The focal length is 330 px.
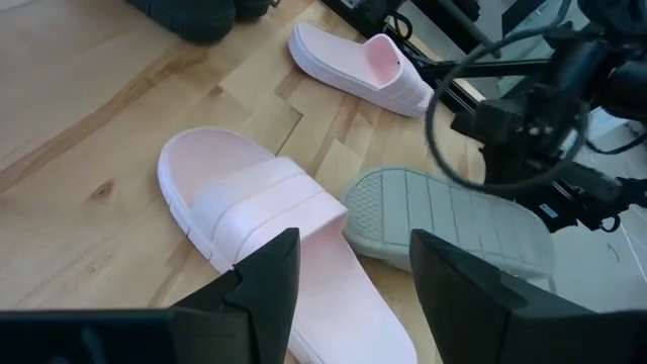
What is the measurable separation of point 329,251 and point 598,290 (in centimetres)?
328.4

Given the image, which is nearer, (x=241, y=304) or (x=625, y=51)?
(x=241, y=304)

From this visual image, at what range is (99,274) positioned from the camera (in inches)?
7.71

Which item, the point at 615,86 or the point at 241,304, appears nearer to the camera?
the point at 241,304

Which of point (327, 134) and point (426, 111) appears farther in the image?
point (426, 111)

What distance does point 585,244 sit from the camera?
2920 mm

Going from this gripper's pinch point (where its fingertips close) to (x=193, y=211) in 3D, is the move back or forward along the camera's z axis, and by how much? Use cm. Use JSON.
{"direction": "forward", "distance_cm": 10.9}

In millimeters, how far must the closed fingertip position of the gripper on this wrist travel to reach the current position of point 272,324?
46

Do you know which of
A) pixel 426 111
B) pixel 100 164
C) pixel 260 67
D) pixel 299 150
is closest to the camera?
pixel 100 164

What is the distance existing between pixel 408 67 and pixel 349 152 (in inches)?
6.88

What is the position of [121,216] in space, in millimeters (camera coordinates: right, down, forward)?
(-138, 22, 219)

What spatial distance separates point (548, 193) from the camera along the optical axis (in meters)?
0.670

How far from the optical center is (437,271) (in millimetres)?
85

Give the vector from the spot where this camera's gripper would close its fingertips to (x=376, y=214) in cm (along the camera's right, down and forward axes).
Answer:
(3.3, 0.7, 17.1)

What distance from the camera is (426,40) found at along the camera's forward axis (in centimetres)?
74.5

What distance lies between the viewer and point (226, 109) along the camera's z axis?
0.317 meters

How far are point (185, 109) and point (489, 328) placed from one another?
29.2 centimetres

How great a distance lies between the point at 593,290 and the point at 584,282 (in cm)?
10.9

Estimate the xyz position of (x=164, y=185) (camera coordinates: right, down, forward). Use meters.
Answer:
(-0.115, 0.001, 0.232)

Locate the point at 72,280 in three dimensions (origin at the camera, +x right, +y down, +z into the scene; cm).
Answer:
(-14.7, 5.6, 18.8)

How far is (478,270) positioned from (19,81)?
12.04 inches

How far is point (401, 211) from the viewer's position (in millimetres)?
290

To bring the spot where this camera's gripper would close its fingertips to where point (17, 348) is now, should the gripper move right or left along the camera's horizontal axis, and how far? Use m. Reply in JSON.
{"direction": "left", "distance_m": 0.043}

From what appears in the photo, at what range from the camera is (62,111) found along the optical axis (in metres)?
0.232

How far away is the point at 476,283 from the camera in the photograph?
6.8cm

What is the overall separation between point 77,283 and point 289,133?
0.221 meters

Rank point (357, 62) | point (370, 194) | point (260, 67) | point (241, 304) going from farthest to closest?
point (357, 62) > point (260, 67) > point (370, 194) > point (241, 304)
